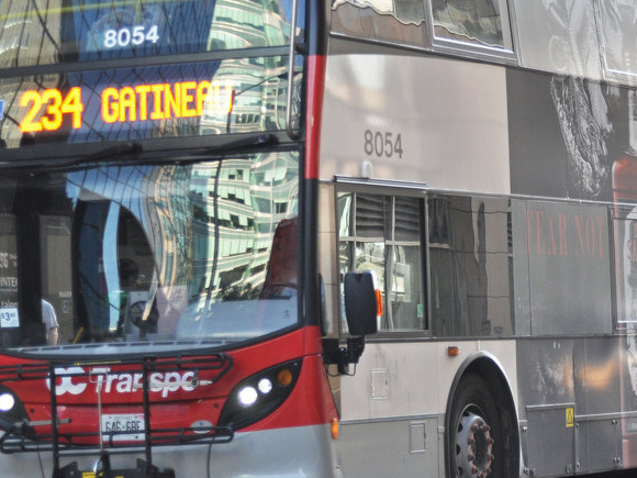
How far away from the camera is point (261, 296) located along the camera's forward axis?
1163cm

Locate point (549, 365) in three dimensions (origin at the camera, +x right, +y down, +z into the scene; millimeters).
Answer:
(1634, 893, 14068)

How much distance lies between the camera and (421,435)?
12.5 m

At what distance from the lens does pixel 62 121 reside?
39.9 ft

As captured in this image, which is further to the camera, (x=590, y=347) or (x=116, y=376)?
(x=590, y=347)

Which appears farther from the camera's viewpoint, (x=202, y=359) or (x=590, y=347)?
(x=590, y=347)

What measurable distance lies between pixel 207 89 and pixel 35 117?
3.79 ft

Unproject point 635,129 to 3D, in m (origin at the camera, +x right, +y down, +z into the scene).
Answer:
(2.45, -0.85, 15.33)

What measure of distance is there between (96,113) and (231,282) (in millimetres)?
1374

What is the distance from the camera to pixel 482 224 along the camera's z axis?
43.8 ft

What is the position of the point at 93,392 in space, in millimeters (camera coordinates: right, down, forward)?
(-1332, 911, 11900)

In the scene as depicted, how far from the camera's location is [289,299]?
11.6 m

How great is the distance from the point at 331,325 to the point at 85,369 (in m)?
1.50

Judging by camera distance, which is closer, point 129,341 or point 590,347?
point 129,341

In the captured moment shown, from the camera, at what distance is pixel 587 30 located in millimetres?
14805

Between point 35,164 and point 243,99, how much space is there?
140cm

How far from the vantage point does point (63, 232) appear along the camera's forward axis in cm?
1209

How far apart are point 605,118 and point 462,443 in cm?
320

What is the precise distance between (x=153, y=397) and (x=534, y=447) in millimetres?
3241

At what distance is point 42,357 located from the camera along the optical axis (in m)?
12.0

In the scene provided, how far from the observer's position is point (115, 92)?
39.6ft
